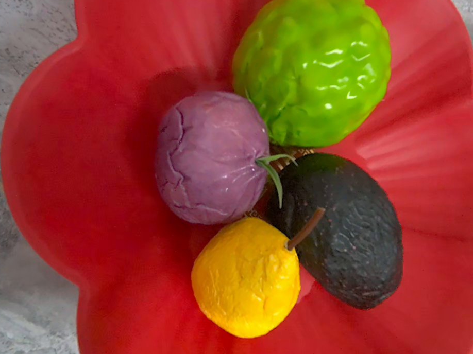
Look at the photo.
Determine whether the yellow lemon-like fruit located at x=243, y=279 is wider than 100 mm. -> No
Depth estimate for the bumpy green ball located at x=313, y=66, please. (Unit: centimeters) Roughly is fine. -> 15 cm
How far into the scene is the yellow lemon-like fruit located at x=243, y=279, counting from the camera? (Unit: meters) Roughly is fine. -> 0.15 m
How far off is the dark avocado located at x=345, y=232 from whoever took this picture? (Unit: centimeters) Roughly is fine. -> 16 cm
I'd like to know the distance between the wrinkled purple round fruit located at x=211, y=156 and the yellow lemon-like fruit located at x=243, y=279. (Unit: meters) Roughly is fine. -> 0.05 m
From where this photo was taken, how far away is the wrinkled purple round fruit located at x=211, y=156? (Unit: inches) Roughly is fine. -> 6 in
